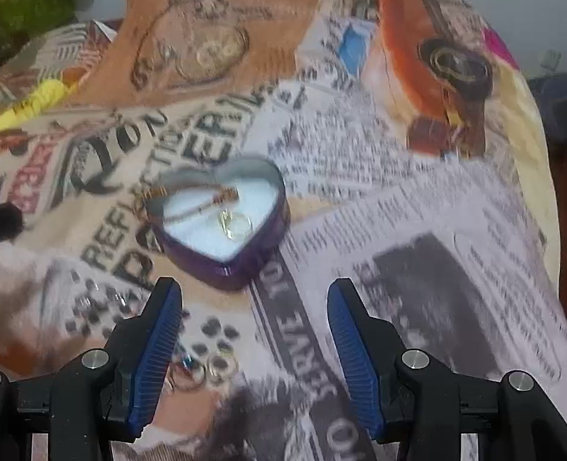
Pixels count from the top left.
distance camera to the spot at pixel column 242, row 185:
10.7 inches
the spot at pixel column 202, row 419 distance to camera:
7.0 inches
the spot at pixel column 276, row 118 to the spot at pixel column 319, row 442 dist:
10.9 inches
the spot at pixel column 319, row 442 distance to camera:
6.3 inches
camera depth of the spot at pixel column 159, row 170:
12.3 inches
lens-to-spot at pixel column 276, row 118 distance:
13.4 inches
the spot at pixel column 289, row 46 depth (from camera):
20.0 inches
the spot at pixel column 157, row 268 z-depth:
10.1 inches
